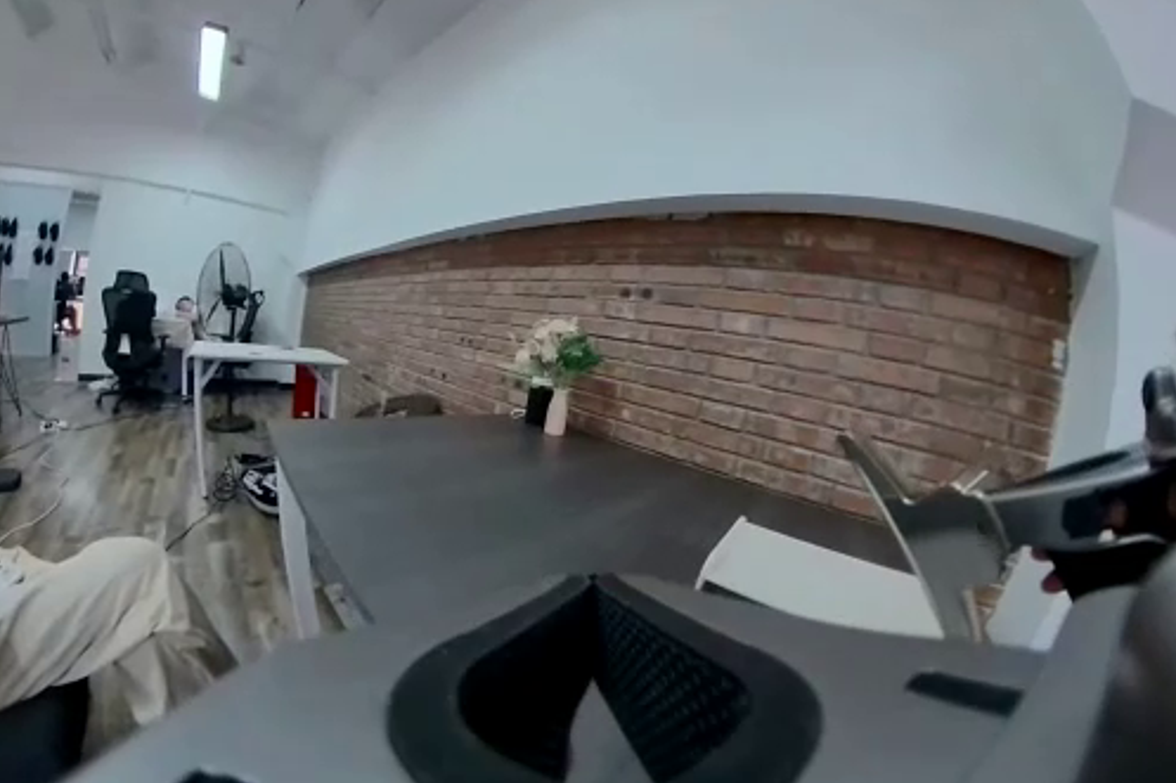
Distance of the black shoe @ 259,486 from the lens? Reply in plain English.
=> It's 1369 millimetres away.
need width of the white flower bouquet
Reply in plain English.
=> I'd estimate 191 millimetres.
